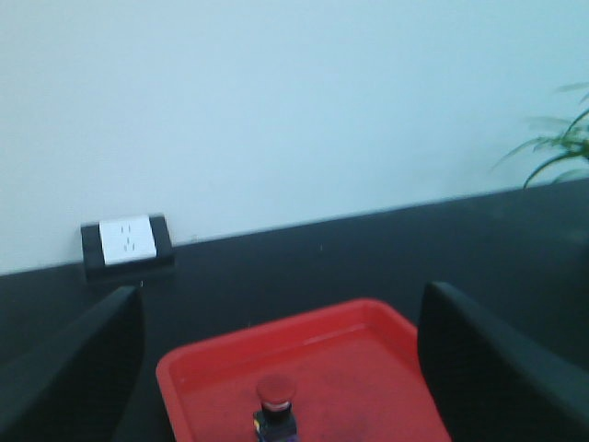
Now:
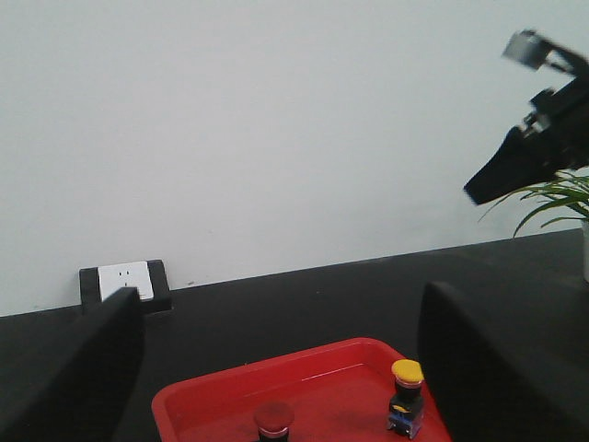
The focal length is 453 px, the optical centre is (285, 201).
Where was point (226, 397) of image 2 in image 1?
[230, 360]
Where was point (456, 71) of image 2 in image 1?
[476, 11]
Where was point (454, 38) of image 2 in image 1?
out of view
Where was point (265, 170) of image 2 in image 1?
[268, 122]
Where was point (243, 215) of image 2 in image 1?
[246, 169]
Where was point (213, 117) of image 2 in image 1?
[213, 66]
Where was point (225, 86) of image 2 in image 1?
[225, 31]
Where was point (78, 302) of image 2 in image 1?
[81, 259]
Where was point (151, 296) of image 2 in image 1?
[154, 253]
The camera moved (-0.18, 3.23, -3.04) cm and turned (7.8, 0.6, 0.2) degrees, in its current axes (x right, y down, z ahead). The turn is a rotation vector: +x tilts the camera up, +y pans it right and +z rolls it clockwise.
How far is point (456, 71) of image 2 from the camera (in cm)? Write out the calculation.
In image 1: (476, 11)
Lens distortion: small
Corrected for the turn = (476, 11) rotated by (-7.8, -0.6, -0.2) degrees = (461, 80)
Disparity in y = 80 - 71 = 9 px, too small to triangulate
Depth by eye ~ 110.0 cm
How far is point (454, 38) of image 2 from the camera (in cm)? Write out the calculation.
In image 1: out of view, so can't triangulate
Depth by eye ~ 107.1 cm
